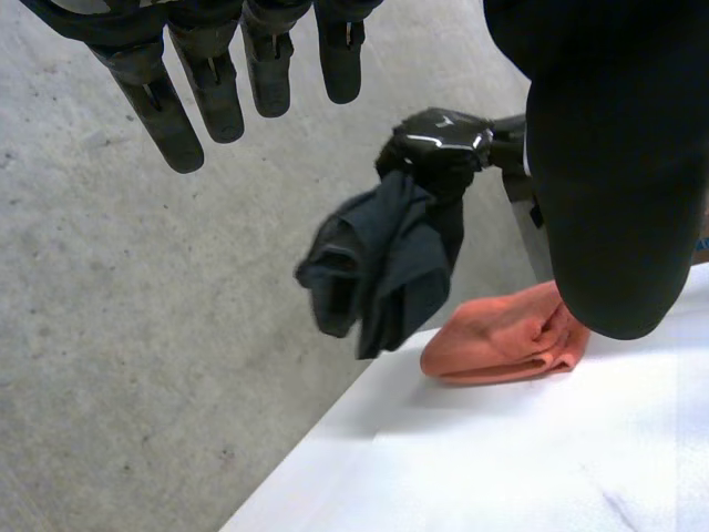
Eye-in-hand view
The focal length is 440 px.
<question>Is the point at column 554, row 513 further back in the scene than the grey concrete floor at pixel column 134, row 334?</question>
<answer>nope</answer>
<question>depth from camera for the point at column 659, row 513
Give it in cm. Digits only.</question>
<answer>30.8</answer>
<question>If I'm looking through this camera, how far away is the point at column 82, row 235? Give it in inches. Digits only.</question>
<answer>23.3</answer>
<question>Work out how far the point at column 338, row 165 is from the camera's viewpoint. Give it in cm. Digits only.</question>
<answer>100.6</answer>
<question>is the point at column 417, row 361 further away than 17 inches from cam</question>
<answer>yep</answer>
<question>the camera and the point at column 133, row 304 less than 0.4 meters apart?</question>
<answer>nope</answer>
